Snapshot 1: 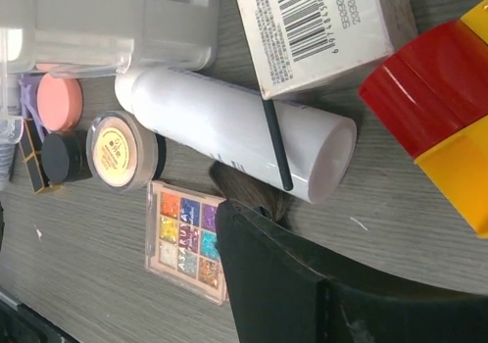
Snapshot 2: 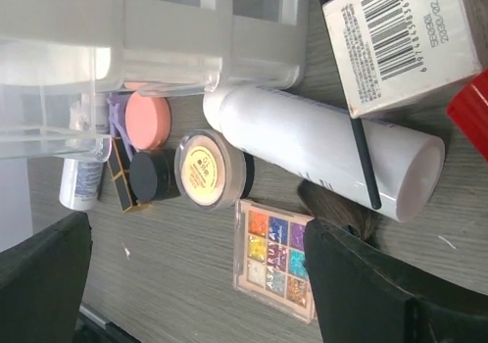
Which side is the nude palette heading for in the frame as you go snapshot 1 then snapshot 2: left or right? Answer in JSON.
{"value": "right"}
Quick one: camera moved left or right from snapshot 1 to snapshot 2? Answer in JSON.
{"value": "left"}
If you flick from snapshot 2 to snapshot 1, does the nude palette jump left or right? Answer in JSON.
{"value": "left"}
